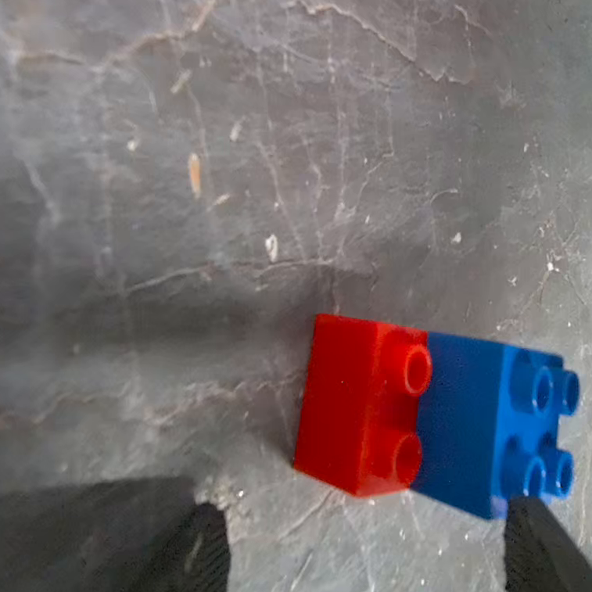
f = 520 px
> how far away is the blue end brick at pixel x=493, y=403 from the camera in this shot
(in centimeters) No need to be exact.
The blue end brick at pixel x=493, y=403 is at a depth of 10 cm.
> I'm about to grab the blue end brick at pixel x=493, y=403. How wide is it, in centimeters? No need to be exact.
A gripper closing on the blue end brick at pixel x=493, y=403 needs an opening of about 3 cm.
